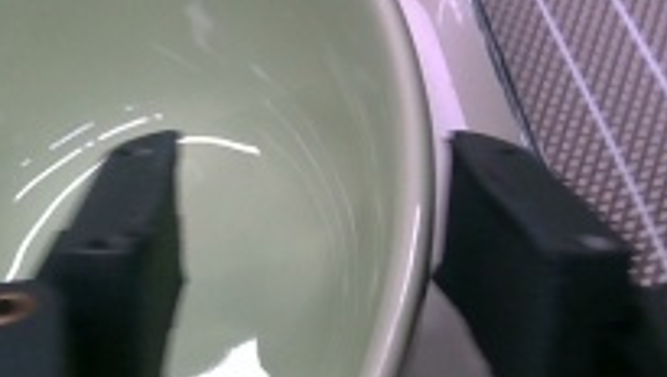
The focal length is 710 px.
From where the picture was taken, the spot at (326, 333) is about 4.4 inches away.
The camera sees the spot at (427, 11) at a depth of 6.0 inches.
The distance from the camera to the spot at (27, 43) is 5.3 inches.
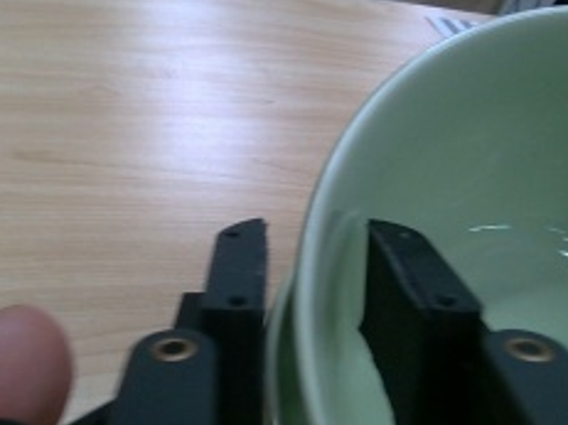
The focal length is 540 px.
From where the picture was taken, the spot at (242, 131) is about 11.9 inches away.
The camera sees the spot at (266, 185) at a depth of 10.8 inches.
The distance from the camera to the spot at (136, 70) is 12.6 inches.
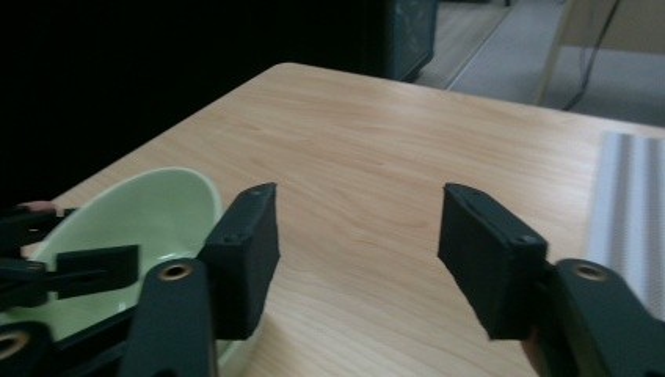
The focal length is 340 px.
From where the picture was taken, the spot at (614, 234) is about 10.8 inches away.
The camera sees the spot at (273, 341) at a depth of 9.4 inches.
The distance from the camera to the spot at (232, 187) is 14.5 inches.
